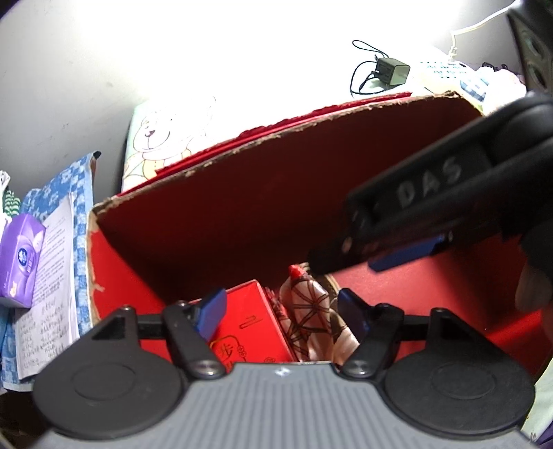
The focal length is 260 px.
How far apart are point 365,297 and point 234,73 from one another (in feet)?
1.532

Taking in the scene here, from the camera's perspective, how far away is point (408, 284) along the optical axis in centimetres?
21.7

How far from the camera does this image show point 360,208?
0.274 ft

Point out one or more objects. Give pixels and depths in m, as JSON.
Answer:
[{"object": "red box", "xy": [242, 193], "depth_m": 0.167}, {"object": "charger", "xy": [392, 71], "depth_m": 0.342}, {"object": "bright desk", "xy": [259, 52], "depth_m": 0.451}]

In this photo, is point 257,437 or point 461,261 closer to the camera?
point 257,437

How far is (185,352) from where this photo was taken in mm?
67

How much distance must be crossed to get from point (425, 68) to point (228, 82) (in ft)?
1.239

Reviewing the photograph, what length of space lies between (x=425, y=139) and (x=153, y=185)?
0.222m

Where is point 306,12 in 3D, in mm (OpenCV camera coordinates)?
(44, -460, 398)

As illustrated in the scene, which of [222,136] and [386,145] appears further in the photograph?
[222,136]

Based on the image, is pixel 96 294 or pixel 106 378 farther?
pixel 96 294

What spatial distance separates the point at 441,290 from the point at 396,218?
0.191 m

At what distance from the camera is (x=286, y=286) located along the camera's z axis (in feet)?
0.594

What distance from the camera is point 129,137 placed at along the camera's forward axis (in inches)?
14.71

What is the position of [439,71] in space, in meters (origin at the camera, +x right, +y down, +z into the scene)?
(0.296, -0.304, 0.358)

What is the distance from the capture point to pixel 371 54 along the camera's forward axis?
454mm

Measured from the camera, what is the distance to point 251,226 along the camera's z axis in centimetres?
20.4

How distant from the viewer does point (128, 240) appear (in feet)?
0.491
